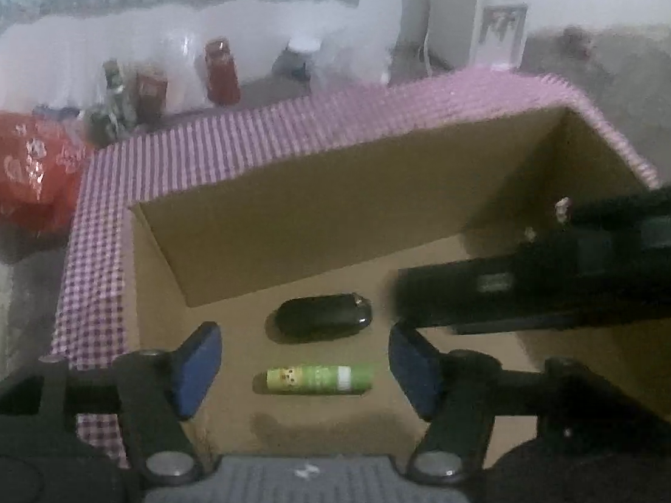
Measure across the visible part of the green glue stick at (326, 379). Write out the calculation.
True size ~ 6.7 cm
Opposite edges: (266, 380), (372, 379)
Size in pixels = sqrt((372 - 266)**2 + (380 - 379)**2) = 106 px
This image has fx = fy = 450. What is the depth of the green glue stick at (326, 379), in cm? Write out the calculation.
Distance = focal length * true size / size in pixels = 450 * 6.7 / 106 = 28.4 cm
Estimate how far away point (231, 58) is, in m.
1.26
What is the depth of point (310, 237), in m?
0.31
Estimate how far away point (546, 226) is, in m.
0.35
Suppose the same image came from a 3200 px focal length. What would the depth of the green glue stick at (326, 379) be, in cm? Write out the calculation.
Distance = focal length * true size / size in pixels = 3200 * 6.7 / 106 = 202.3 cm
